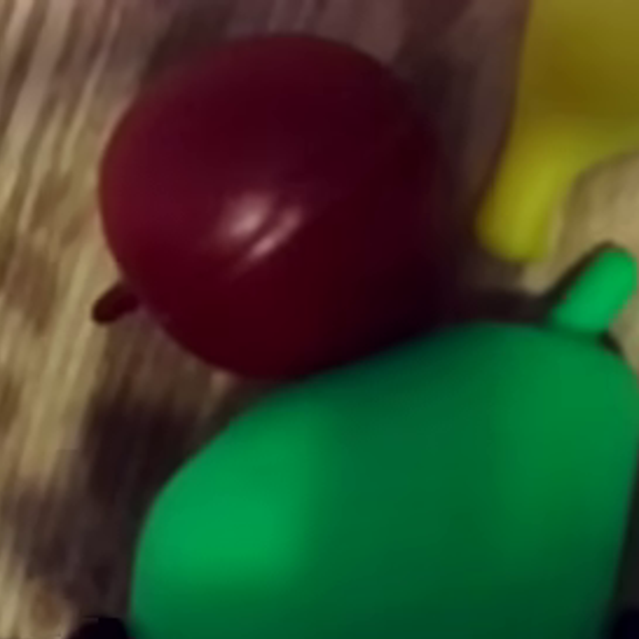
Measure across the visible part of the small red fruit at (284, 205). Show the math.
True span ≈ 4.6 cm
Edges: (99, 205), (441, 205)
Apparent span = 441 − 99 = 342 px
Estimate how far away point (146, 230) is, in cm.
11.0
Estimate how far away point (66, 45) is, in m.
0.146
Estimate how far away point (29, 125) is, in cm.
15.1
